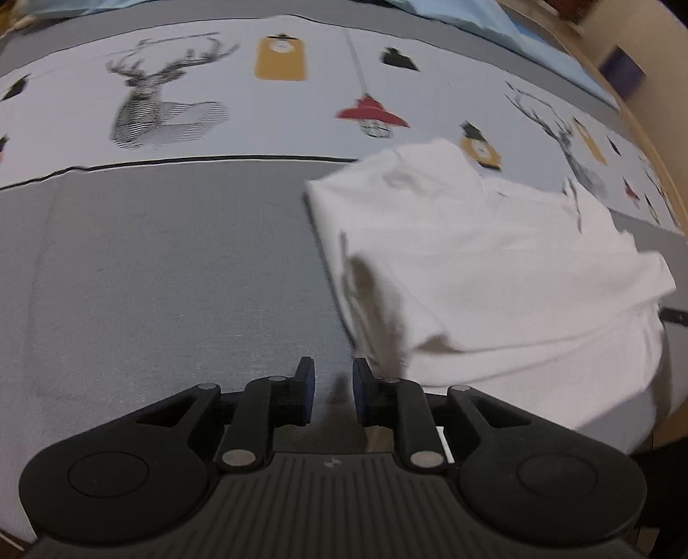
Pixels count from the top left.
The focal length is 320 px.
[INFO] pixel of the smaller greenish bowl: Not in view.
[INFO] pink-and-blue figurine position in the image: Not in view.
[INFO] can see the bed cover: Yes.
